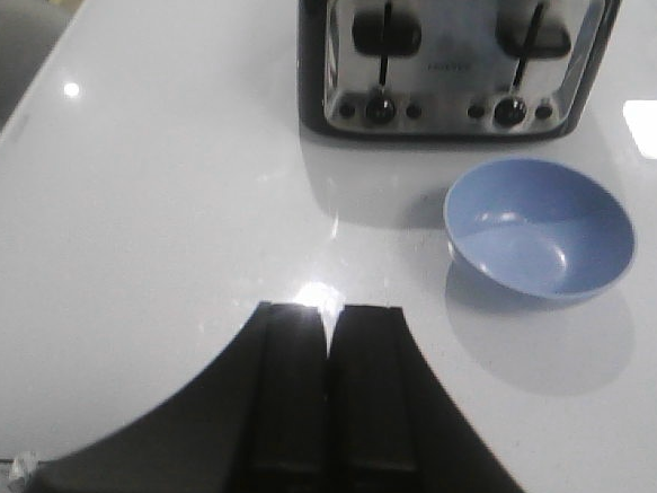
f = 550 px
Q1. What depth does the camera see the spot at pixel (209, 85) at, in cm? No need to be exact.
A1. 60 centimetres.

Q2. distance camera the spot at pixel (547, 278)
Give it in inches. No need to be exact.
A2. 17 inches.

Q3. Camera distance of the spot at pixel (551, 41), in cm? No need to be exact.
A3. 43 centimetres.

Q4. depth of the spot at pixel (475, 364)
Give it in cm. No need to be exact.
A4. 40 centimetres.

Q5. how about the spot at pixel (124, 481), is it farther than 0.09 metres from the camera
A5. Nope.

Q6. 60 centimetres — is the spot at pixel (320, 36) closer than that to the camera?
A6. Yep.

